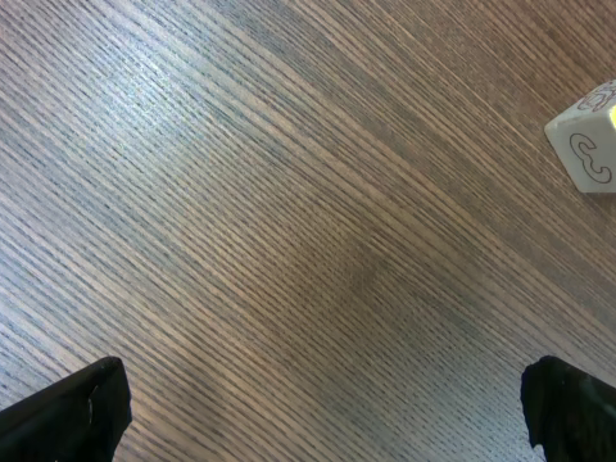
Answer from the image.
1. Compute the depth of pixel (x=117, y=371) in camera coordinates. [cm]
About 9.4 cm.
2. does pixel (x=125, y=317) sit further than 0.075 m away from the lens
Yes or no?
Yes.
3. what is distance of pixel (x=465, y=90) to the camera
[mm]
About 148 mm.
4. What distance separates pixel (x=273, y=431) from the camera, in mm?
About 151 mm.
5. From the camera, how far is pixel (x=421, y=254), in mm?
About 151 mm.
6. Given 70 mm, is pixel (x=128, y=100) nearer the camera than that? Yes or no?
No.
